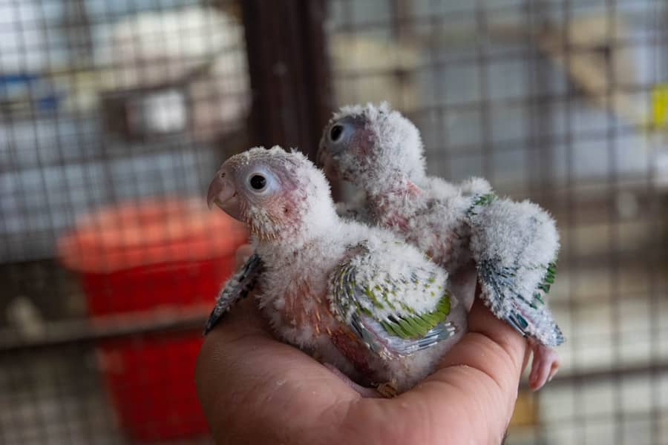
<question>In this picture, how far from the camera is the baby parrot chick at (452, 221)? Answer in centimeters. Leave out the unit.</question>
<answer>27.6</answer>
